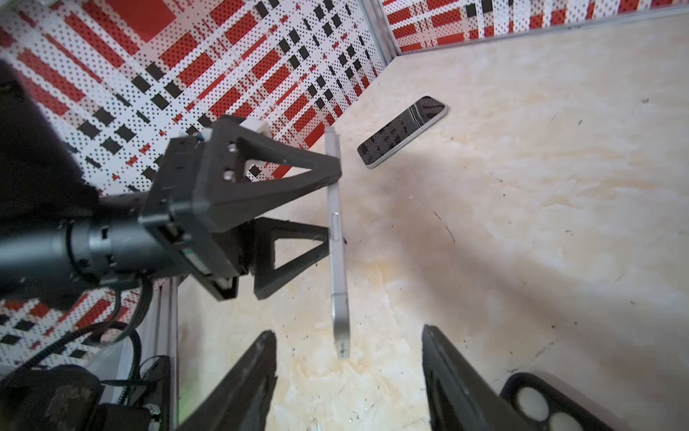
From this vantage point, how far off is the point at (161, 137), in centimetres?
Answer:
46.2
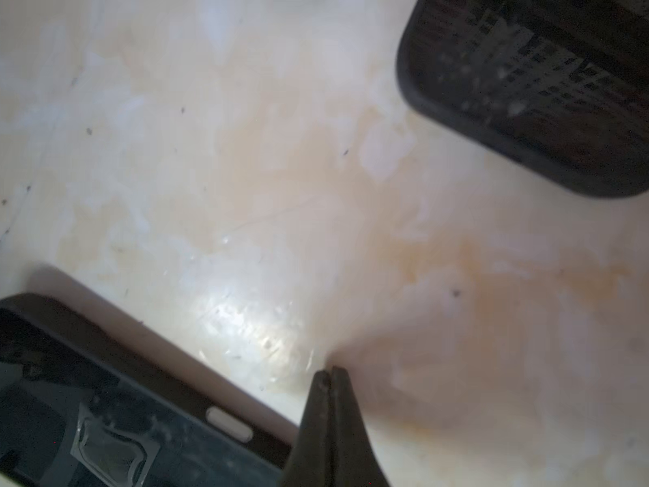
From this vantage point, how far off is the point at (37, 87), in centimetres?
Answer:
9.7
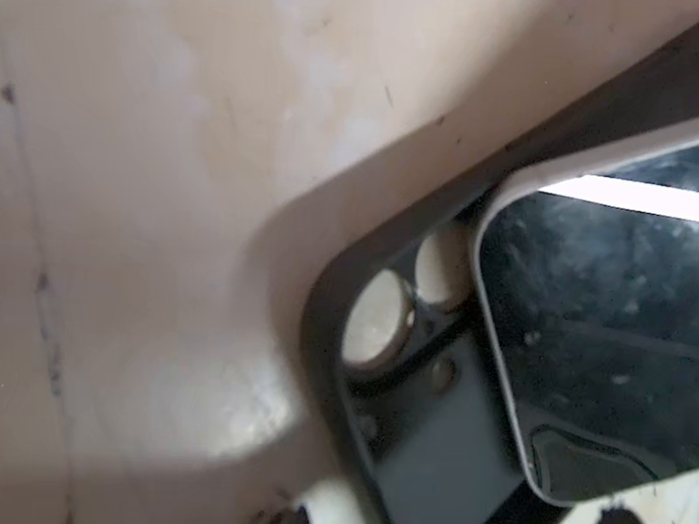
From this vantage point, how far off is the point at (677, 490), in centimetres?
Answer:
17.4
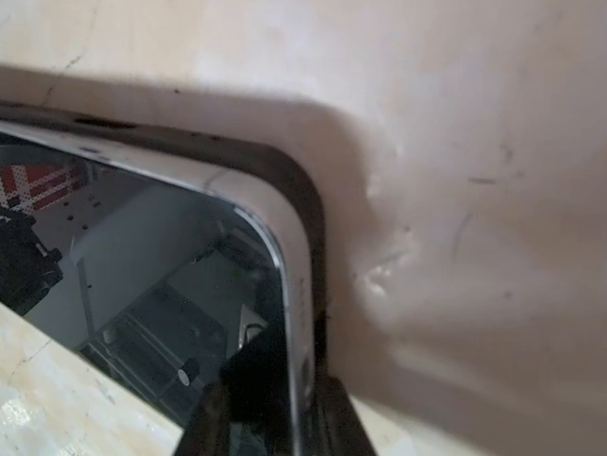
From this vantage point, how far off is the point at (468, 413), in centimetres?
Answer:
9.2
